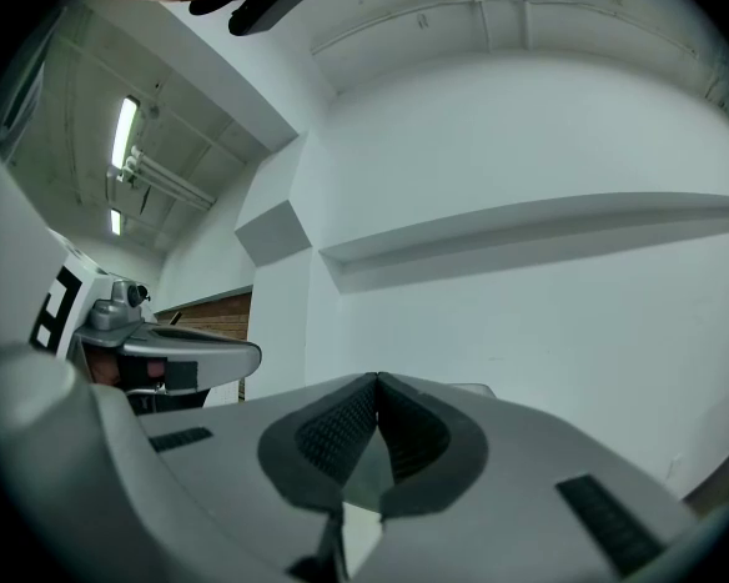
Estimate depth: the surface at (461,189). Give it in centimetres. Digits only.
50.2

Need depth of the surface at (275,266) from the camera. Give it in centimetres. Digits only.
79.7

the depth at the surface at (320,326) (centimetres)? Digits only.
68.2

